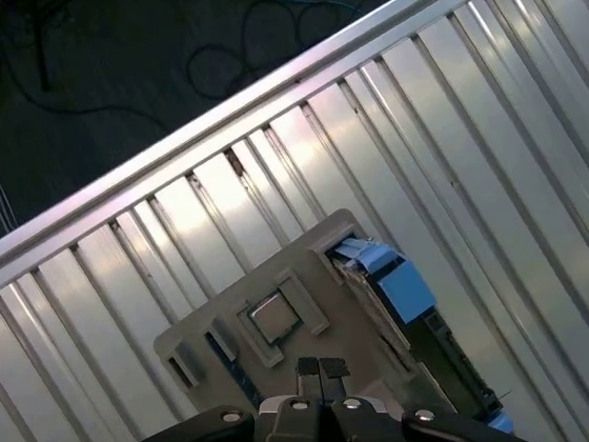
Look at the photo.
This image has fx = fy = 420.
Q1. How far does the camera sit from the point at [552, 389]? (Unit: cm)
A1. 37.8

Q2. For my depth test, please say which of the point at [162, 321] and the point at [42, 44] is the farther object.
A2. point at [42, 44]

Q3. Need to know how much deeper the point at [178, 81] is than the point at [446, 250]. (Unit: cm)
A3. 81.9

